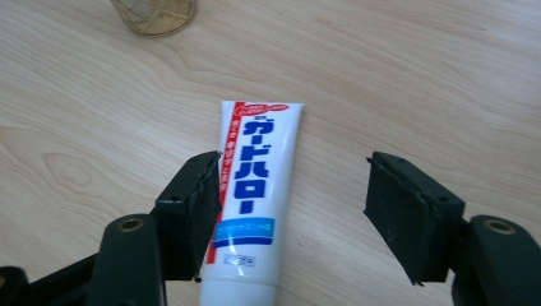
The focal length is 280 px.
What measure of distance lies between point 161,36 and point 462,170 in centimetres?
27.0

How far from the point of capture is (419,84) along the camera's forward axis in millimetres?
224

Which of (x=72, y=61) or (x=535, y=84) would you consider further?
(x=72, y=61)

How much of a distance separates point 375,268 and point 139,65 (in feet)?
0.791

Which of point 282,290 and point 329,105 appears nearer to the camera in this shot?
point 282,290

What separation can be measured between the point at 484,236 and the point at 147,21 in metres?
0.272

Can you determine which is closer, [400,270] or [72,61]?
[400,270]

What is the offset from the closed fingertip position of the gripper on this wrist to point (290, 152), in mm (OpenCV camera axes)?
(5, -7, 71)

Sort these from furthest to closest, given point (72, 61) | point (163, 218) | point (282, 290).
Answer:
point (72, 61), point (282, 290), point (163, 218)

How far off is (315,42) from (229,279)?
0.669 feet

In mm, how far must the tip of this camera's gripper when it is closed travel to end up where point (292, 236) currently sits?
78

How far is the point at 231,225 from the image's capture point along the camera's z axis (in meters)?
0.153

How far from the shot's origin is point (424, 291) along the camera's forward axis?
16.0cm

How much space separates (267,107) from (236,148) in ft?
0.137

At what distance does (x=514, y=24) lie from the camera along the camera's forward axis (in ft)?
0.823

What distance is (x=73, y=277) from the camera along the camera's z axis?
61mm

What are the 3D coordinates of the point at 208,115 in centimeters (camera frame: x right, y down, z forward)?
(-4.8, -2.9, 21.6)

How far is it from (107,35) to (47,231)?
18.0cm

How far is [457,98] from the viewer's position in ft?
0.713

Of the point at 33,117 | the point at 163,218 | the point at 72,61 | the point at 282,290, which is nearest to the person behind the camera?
the point at 163,218

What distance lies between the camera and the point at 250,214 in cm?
15.5

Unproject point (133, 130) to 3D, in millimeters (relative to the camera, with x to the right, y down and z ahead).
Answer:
(-105, -17, 212)

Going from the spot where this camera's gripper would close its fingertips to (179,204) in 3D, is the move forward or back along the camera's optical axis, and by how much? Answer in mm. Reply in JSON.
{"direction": "back", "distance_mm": 45}

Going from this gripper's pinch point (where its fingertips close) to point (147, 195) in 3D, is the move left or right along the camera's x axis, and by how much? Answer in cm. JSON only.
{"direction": "left", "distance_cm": 9.3}

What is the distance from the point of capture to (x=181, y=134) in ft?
0.686

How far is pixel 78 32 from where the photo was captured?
0.261 metres

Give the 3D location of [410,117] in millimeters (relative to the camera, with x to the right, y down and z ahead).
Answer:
(107, -27, 211)
